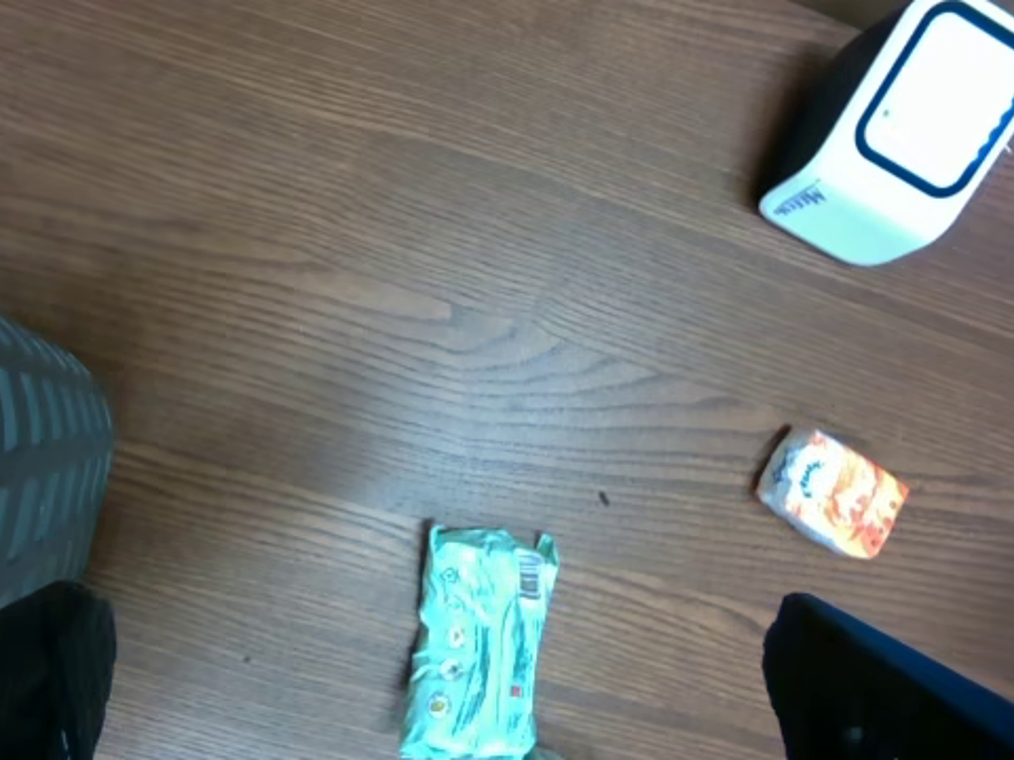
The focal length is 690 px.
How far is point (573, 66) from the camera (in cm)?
41.3
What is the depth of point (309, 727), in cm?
37.7
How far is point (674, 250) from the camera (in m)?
0.420
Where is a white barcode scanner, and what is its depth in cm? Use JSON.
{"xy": [924, 98], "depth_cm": 35.8}
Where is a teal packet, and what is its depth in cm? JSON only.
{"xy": [486, 573], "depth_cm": 37.1}
